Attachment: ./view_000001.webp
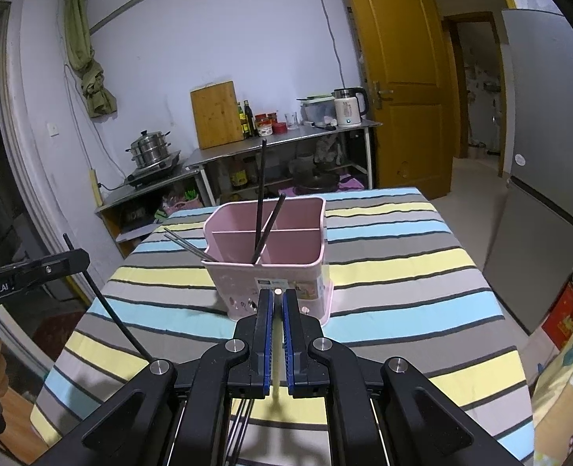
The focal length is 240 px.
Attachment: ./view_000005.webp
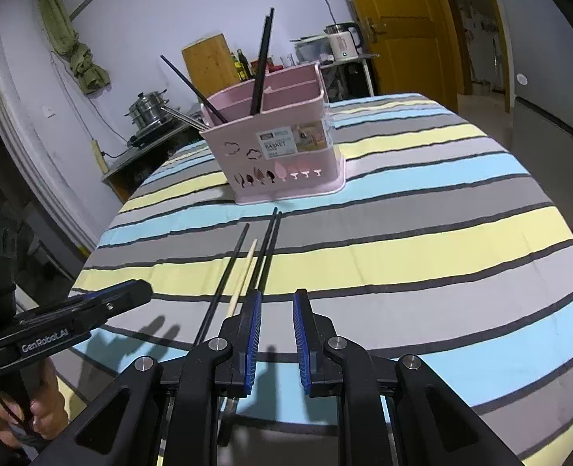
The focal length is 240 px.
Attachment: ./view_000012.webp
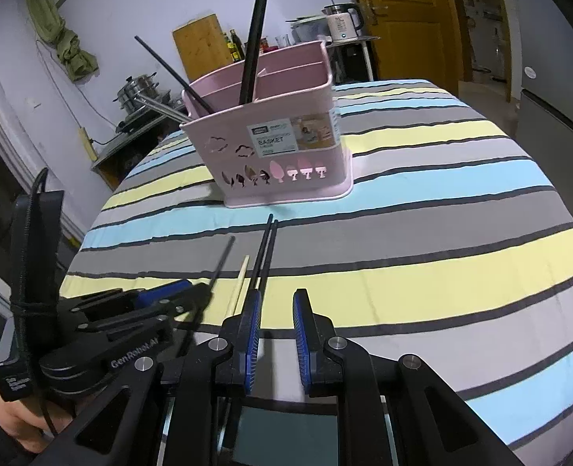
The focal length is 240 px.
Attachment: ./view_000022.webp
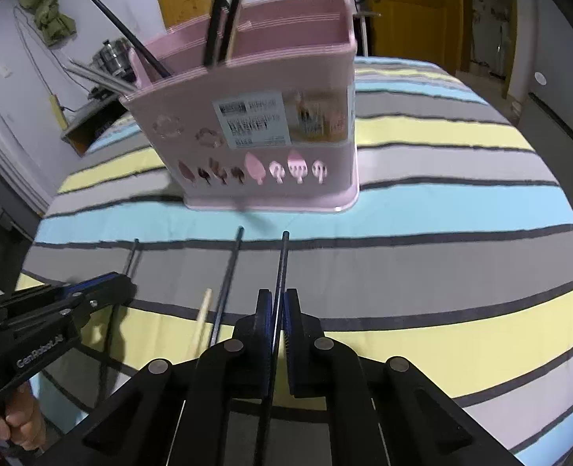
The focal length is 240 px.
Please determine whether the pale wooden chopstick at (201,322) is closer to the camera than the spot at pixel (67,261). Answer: yes
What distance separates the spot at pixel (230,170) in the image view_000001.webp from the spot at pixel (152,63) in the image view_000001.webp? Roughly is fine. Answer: roughly 1027 mm
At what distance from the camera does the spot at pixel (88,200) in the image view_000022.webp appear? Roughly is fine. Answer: roughly 246 mm
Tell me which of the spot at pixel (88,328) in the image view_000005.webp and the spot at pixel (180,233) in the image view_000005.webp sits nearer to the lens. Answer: the spot at pixel (88,328) in the image view_000005.webp
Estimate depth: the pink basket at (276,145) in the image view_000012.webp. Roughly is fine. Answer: roughly 203 mm
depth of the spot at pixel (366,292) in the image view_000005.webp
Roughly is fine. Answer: roughly 175 mm
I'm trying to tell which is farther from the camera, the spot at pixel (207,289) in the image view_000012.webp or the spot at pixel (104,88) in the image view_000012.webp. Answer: the spot at pixel (104,88) in the image view_000012.webp
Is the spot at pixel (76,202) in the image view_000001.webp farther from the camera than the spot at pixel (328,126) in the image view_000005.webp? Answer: yes
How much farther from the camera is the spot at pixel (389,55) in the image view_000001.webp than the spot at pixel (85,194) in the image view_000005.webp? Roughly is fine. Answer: 168 mm
